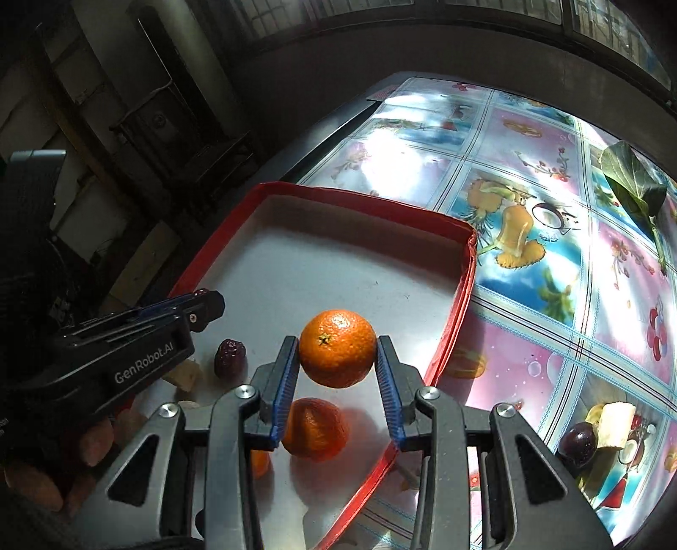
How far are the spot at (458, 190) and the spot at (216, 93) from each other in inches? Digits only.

67.7

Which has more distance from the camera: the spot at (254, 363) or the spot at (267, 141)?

spot at (267, 141)

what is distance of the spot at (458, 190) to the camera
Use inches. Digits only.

8.0

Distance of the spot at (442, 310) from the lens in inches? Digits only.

6.0

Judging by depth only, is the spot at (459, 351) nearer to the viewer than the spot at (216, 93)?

yes

